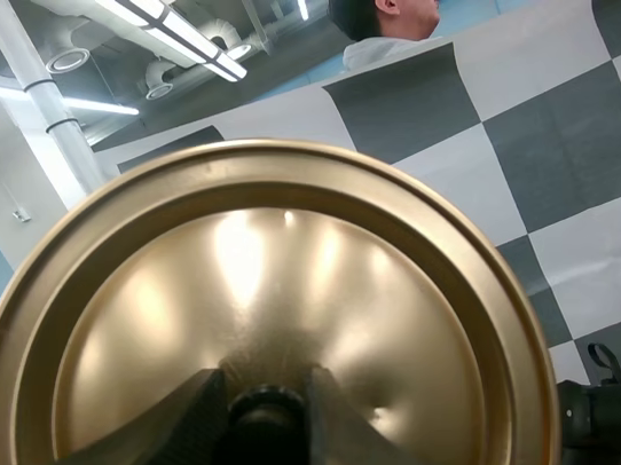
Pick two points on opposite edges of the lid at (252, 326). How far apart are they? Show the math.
Physical size ≈ 16.7 cm
Opposite edges: (2, 300), (547, 357)
Size in pixels = sqrt((547 - 2)^2 + (357 - 300)^2) = 548 px
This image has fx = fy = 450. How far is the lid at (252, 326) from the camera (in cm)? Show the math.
Distance from the camera = focal length * physical size / size in pixels = 450 * 16.7 / 548 = 13.7 cm
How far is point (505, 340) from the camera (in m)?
0.136
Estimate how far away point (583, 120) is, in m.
0.538
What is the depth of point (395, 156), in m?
0.599
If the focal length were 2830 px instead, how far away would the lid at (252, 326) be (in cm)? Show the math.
Distance from the camera = focal length * physical size / size in pixels = 2830 * 16.7 / 548 = 86.2 cm
